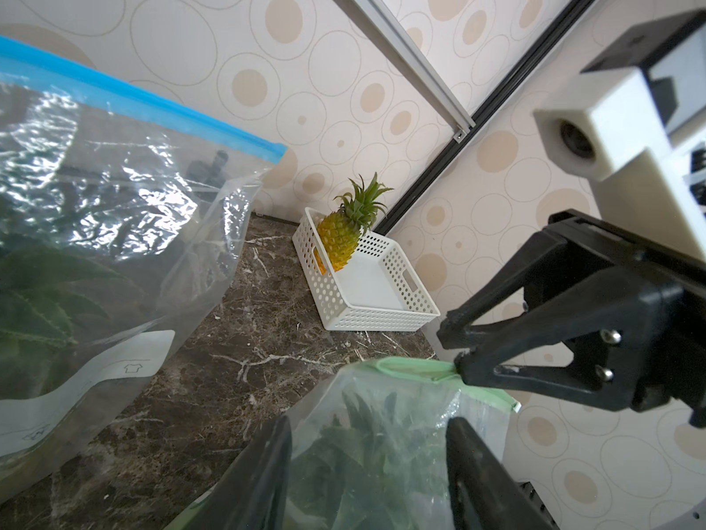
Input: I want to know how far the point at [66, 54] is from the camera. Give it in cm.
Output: 38.8 cm.
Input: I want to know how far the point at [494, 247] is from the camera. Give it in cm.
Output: 76.3 cm.
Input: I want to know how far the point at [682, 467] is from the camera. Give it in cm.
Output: 51.3 cm.
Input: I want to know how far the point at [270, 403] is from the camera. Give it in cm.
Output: 40.2 cm.
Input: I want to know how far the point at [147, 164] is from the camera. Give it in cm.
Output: 13.7 cm.
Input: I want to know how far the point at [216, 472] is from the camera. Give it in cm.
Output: 31.6 cm.
